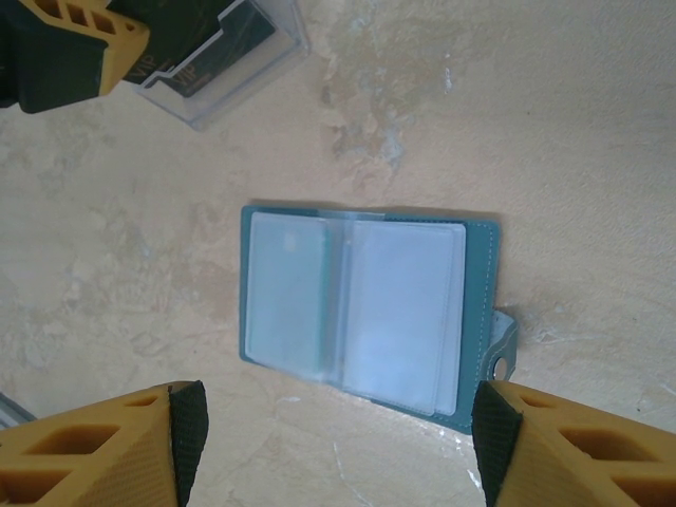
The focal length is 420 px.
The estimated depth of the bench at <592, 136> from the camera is 18 centimeters.
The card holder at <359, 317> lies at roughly 23 centimeters from the camera.
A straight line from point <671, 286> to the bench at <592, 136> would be 7 centimeters long.
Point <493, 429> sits 8 centimeters from the camera.
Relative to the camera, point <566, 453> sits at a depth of 6 centimeters.
